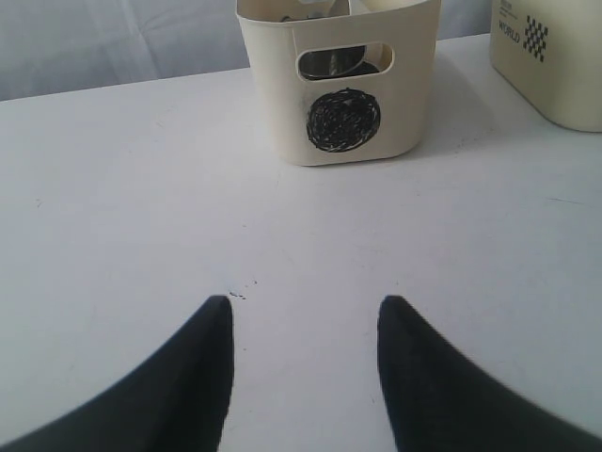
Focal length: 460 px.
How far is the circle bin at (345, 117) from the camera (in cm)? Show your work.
Physical span ≈ 15.3 cm
Opposite edges: (255, 82), (429, 82)
Span in the image = 429 - 255 = 174 px
Depth = focal length · physical span / span in the image = 460 · 15.3 / 174 = 40.4 cm
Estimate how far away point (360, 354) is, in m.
0.282
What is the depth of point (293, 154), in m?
0.446
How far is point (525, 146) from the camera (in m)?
0.445
